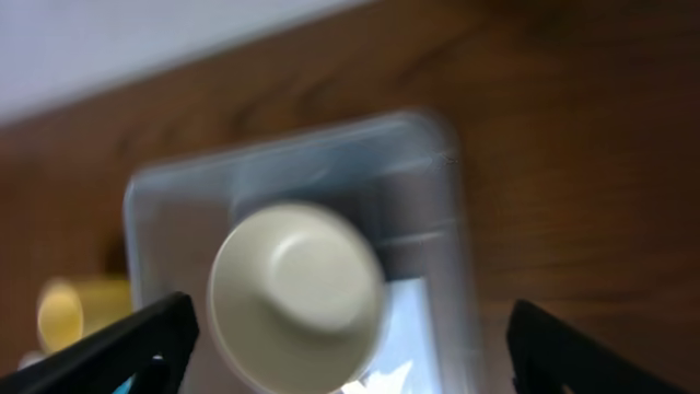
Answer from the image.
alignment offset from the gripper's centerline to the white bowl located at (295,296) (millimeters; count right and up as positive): -57, -187
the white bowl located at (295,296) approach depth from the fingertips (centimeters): 23
